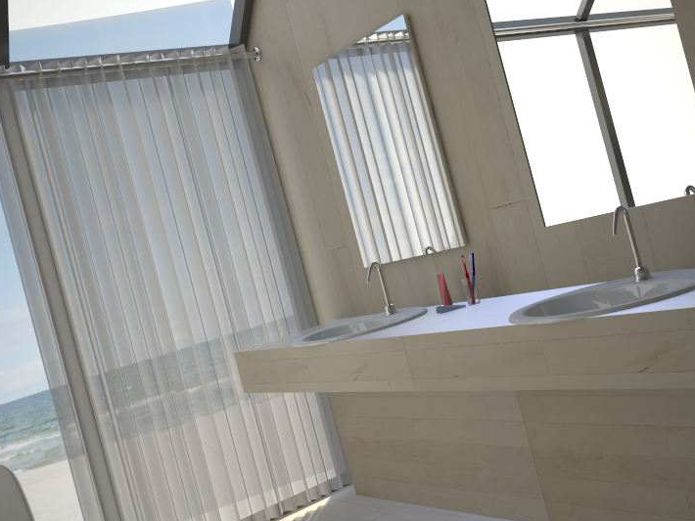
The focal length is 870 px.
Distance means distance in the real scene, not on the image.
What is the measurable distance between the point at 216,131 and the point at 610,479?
224 cm

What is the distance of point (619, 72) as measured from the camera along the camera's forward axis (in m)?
2.44

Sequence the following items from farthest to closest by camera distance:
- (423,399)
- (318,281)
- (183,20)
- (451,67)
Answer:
1. (183,20)
2. (318,281)
3. (423,399)
4. (451,67)

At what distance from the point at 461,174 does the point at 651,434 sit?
3.64 feet

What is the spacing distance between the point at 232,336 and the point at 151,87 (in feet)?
3.69

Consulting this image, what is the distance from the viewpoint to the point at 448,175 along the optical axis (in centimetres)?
312

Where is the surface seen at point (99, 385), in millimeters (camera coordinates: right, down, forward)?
(-963, 486, 3440)

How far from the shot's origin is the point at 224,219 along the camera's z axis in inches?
152

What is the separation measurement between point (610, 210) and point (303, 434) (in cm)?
188

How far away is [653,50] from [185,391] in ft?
7.45

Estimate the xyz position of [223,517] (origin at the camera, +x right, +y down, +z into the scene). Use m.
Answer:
(-0.51, 1.07, 3.69)

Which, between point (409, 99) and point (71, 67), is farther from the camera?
point (71, 67)

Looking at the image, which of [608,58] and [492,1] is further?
[492,1]

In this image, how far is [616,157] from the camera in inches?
99.2

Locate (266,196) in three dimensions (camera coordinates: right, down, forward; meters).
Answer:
(-0.36, -0.29, 3.93)

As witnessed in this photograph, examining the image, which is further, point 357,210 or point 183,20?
point 183,20

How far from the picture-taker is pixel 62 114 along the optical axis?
3513 millimetres

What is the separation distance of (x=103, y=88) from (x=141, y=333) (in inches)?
40.3

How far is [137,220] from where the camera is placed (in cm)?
361

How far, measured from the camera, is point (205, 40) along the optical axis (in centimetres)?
1401

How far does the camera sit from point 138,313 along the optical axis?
11.7ft

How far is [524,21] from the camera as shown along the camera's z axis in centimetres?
268

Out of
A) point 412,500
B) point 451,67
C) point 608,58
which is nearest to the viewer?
point 608,58
